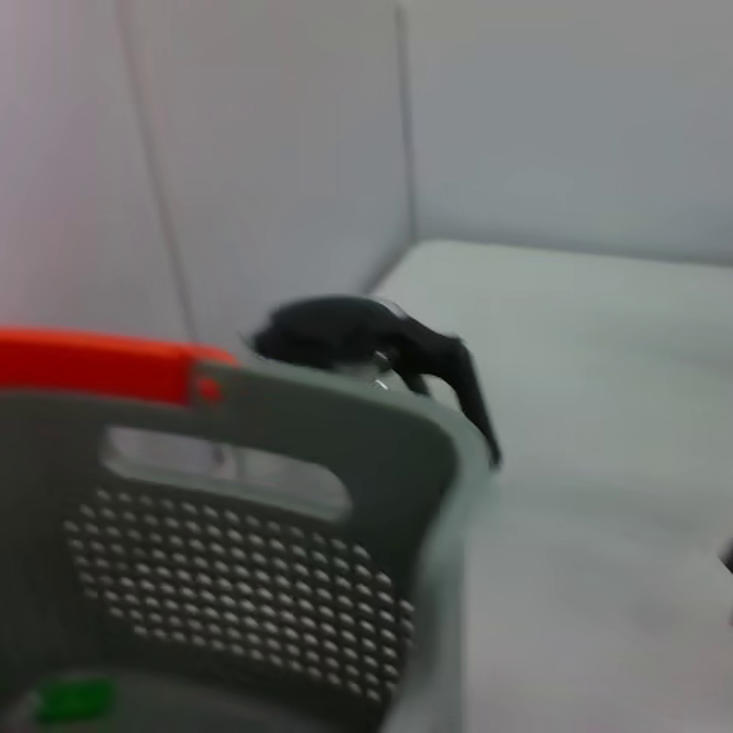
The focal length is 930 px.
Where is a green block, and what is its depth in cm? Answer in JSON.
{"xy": [72, 701], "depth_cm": 43.3}
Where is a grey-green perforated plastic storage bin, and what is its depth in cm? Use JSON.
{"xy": [171, 584], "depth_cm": 41.0}
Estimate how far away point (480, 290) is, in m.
0.78
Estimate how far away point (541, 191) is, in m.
0.82
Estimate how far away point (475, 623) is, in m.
0.48
